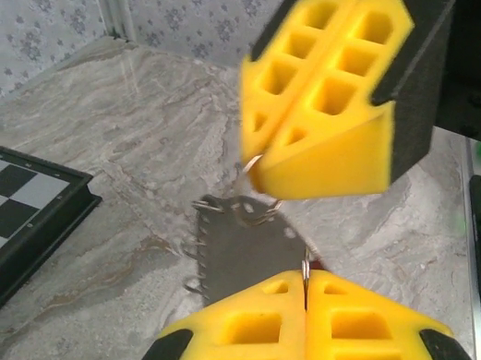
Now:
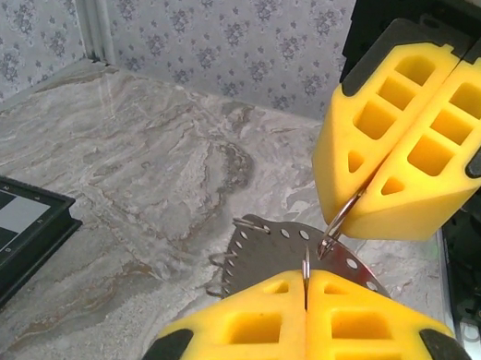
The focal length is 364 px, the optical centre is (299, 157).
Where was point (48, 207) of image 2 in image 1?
[67, 183]
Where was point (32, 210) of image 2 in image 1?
[52, 187]
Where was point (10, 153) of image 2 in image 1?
[34, 131]
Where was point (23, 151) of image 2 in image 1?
[46, 129]
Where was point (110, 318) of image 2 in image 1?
[128, 292]
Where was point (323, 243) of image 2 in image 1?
moved
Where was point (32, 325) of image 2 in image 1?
[56, 297]
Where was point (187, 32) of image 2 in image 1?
[205, 4]
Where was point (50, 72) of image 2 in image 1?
[72, 50]
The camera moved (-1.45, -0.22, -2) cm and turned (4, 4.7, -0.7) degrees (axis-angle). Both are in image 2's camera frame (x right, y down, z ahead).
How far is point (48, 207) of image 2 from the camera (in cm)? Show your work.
In image 1: (67, 183)
Lens distortion: small
With the camera's turn undone = (67, 183) rotated by (-4, -4.7, 0.7) degrees = (20, 208)
Parallax in x = 20 − 48 = -28 px
Pixels from centre = 20 − 299 = -279 px
Depth = (focal length × move right − pixels from centre × move ahead) / parallax = (364 × (-1.45) − (-279) × (-2)) / (-28) = (-527.8 − 558) / (-28) = -1085.8 / (-28) = 38.8 cm
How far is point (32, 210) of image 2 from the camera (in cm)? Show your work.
In image 1: (52, 187)
Lens distortion: small
With the camera's turn undone = (52, 187) rotated by (-4, -4.7, 0.7) degrees = (3, 212)
Parallax in x = 3 − 32 = -29 px
Pixels from centre = 3 − 299 = -296 px
Depth = (focal length × move right − pixels from centre × move ahead) / parallax = (364 × (-1.45) − (-296) × (-2)) / (-29) = (-527.8 − 592) / (-29) = -1119.8 / (-29) = 38.6 cm
